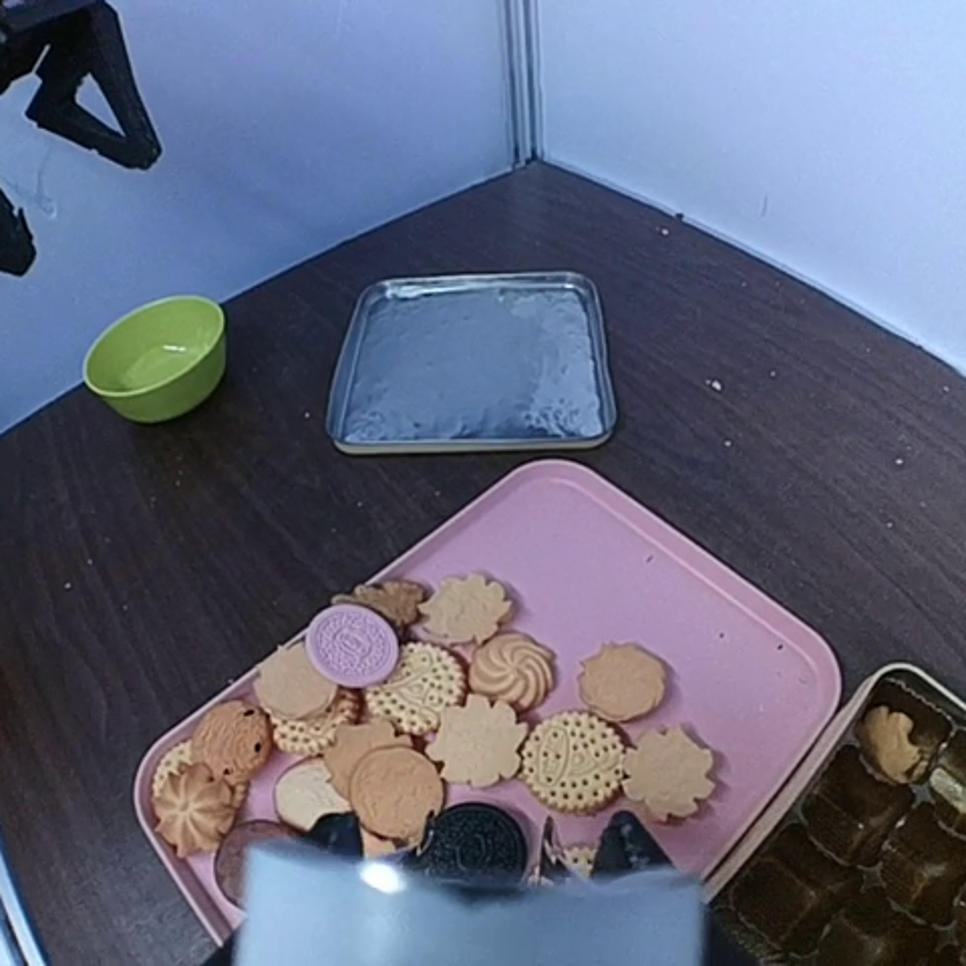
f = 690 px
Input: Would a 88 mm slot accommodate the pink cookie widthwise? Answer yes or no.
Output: Yes
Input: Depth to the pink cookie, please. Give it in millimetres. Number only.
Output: 312
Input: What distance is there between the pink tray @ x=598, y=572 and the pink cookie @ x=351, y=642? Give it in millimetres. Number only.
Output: 135
